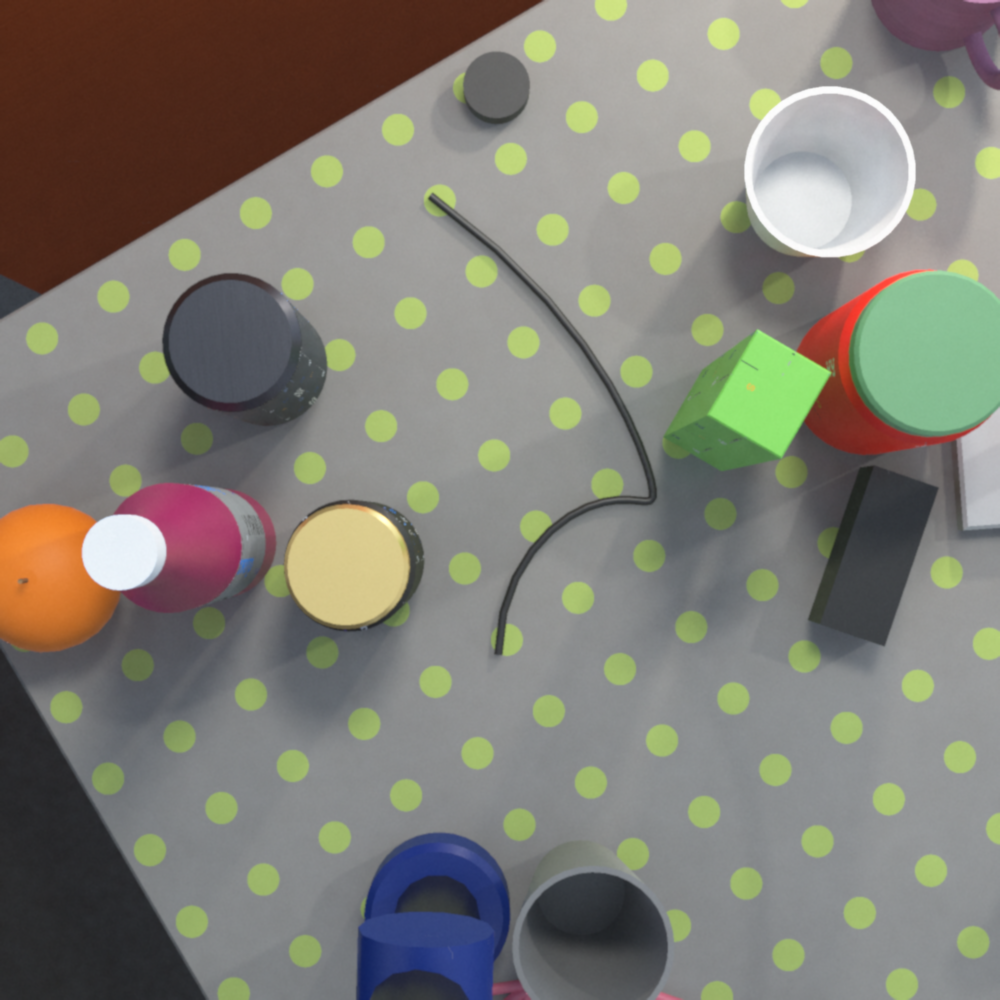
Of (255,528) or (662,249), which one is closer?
(255,528)

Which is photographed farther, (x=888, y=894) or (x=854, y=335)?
(x=888, y=894)

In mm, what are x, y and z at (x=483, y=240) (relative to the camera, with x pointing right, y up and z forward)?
(-9, 142, 855)

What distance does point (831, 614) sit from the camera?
2.704ft

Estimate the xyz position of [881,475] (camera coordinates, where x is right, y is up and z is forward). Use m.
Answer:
(0.201, 0.013, 0.825)

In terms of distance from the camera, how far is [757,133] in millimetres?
785

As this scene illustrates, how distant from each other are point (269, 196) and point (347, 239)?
4.9 centimetres

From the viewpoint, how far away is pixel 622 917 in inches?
33.15

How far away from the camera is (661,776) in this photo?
85.6 cm

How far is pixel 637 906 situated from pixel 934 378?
313 mm

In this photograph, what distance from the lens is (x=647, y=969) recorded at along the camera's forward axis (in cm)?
76.4

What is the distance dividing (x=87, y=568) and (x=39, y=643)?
19.4 centimetres

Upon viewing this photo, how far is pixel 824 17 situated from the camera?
86.1 cm

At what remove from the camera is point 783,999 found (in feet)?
2.81

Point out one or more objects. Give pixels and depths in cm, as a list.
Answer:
- can (244, 350): 73.7 cm
- jar (353, 564): 74.3 cm

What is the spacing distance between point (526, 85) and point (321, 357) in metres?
0.19

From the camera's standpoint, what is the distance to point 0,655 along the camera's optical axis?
1291 mm

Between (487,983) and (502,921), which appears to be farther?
(502,921)
